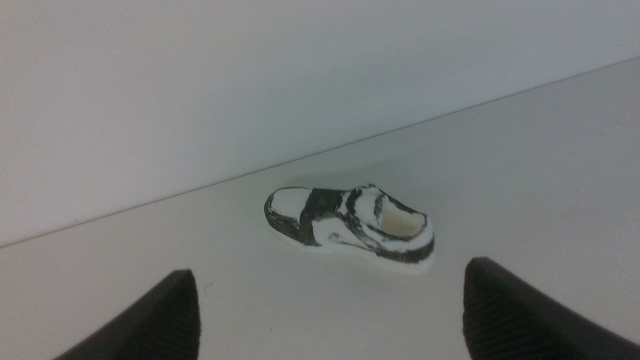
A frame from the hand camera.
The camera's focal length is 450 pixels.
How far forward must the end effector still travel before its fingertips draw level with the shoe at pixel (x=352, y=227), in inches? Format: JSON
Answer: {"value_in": 10.1}
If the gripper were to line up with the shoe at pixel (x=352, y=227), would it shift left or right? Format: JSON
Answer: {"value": "right"}
